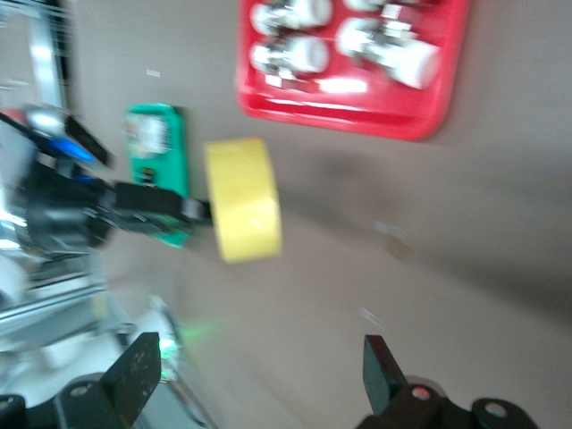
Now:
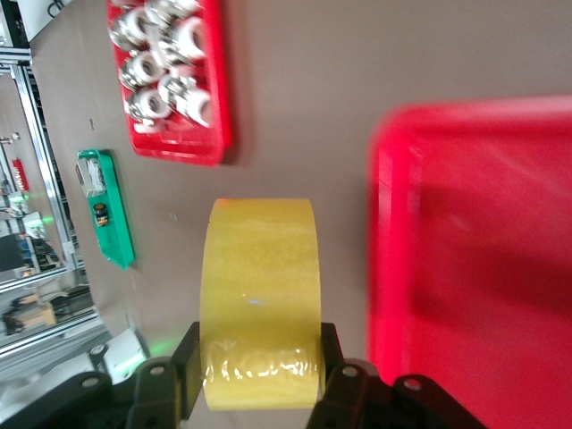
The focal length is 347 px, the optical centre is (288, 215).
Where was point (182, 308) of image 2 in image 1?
[260, 298]
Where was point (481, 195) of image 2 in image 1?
out of view
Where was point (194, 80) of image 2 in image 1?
[406, 29]
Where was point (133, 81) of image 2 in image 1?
[282, 24]
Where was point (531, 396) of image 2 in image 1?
out of view
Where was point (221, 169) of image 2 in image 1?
[394, 145]
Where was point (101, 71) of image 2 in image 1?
[194, 14]
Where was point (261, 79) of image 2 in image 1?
[524, 37]
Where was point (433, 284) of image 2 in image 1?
out of view
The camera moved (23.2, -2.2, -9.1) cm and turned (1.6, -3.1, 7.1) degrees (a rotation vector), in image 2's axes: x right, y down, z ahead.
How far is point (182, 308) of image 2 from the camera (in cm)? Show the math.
In image 1: (260, 298)
Lens distortion: small
Corrected for the turn = (260, 298) rotated by (-1.6, 3.1, -7.1) degrees = (290, 310)
Disparity in x = 290 - 182 = 108 px
Pixels from centre = 290 - 288 = 2 px
Depth = (focal length * move right - pixels from centre * move ahead) / disparity = (347 * 23.2 - 2 * (-9.1)) / 108 = (8050.4 - (-18.2)) / 108 = 8068.6 / 108 = 74.7 cm
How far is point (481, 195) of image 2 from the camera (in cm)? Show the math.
In image 1: out of view, so can't triangulate
Depth by eye: about 23.9 cm
